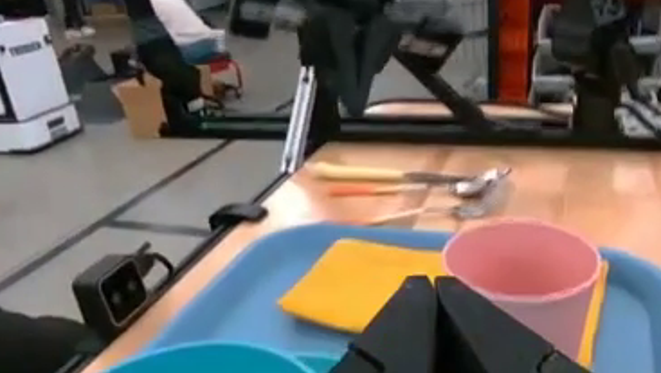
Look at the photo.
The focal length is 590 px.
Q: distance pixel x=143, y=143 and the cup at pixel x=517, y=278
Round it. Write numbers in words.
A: One hundred twenty-eight inches
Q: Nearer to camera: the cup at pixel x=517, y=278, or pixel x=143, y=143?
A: The cup at pixel x=517, y=278
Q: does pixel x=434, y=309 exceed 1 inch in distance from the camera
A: Yes
